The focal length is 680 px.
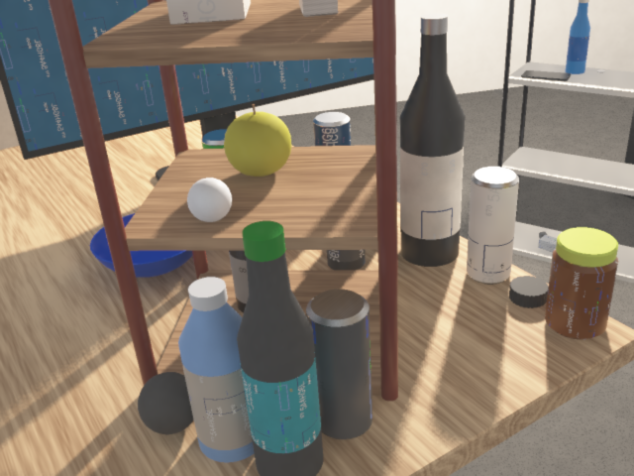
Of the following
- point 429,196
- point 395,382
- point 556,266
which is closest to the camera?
point 395,382

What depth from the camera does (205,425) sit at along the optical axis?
0.586 m

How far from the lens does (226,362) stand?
21.63 inches

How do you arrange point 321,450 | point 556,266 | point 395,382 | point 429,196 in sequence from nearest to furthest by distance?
1. point 321,450
2. point 395,382
3. point 556,266
4. point 429,196

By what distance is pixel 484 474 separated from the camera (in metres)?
1.584

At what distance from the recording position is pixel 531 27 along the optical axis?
2.237m

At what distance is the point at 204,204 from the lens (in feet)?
1.957

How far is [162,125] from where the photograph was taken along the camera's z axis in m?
1.059

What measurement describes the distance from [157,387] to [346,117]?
51.0 centimetres

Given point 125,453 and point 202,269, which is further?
point 202,269

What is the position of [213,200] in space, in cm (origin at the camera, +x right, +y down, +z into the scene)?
(-9.1, -3.3, 59.7)

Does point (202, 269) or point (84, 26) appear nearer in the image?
point (202, 269)

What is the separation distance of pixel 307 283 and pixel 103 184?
32.0cm

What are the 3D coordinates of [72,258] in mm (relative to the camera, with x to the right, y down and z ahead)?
(-338, 28, 940)

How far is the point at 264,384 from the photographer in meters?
0.520

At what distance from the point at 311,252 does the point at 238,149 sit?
0.904 feet

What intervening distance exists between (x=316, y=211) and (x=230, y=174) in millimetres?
134

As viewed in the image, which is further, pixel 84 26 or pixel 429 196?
pixel 84 26

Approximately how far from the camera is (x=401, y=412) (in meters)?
0.642

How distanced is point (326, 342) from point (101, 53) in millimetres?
289

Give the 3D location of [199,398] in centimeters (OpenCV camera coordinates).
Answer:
(-9.9, 13.4, 57.1)

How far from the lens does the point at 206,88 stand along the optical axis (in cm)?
106.9

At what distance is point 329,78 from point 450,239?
0.446 m
